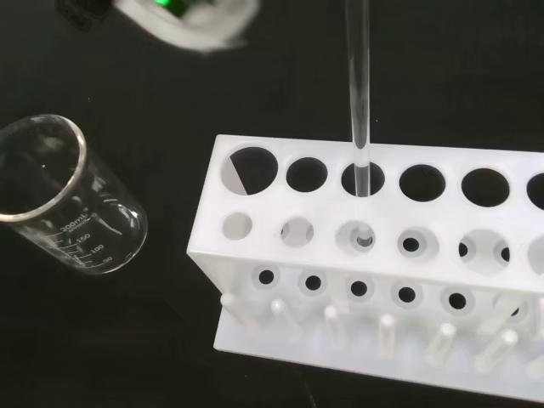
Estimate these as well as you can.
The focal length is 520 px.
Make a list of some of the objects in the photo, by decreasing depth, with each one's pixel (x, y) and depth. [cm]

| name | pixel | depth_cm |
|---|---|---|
| white plastic object | [218, 25] | 44.4 |
| glass beaker | [54, 193] | 33.7 |
| white plastic object | [433, 277] | 23.1 |

